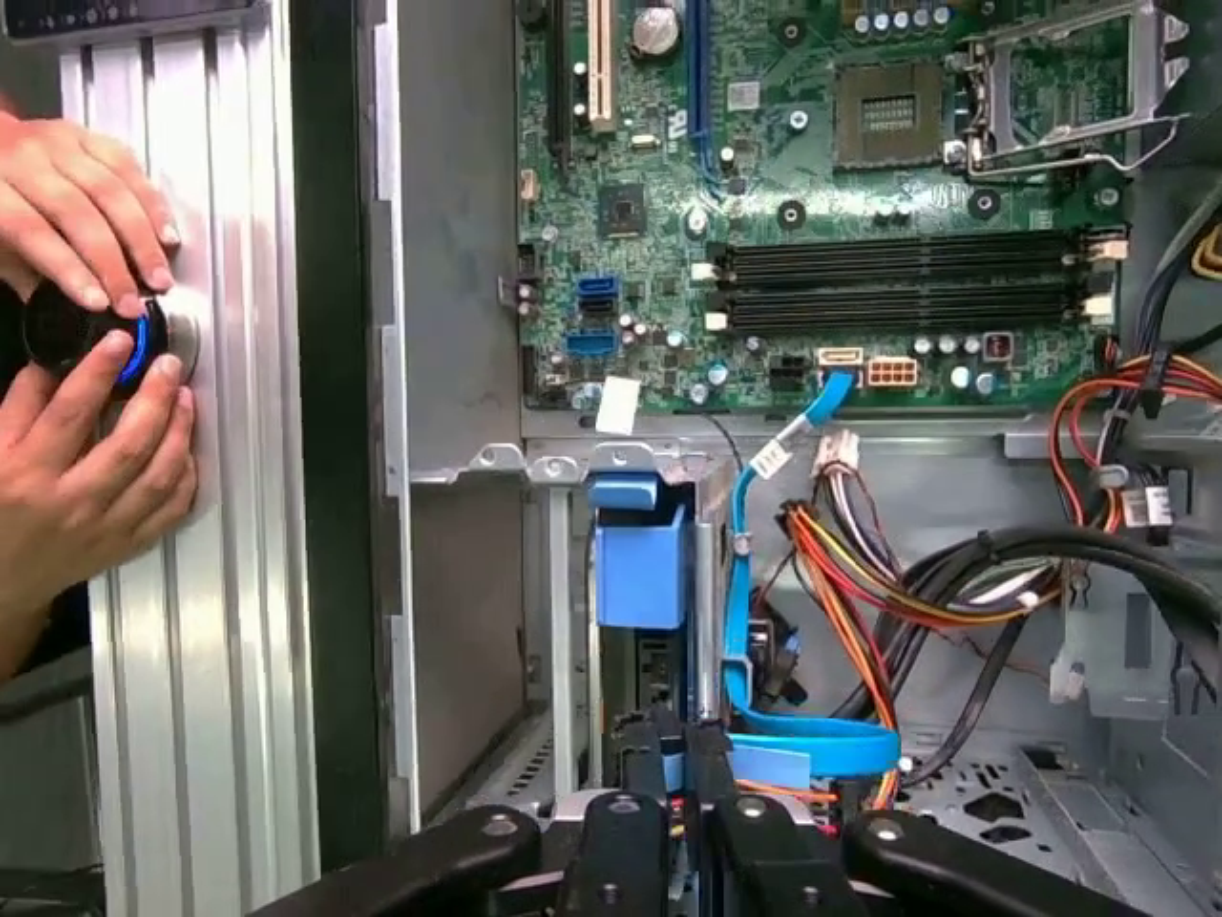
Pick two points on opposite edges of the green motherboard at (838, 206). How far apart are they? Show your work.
Actual span ≈ 24.4 cm
Edges: (520, 206), (1123, 206)
Span in pixels = 1123 - 520 = 603 px
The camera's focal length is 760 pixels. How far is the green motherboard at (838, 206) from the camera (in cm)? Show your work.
Distance from the camera = focal length · actual span / span in pixels = 760 · 24.4 / 603 = 30.8 cm
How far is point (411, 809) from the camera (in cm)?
20.3
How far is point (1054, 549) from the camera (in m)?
0.249
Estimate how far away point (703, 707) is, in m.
0.203
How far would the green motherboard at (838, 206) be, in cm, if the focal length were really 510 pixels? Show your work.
Distance from the camera = focal length · actual span / span in pixels = 510 · 24.4 / 603 = 20.6 cm
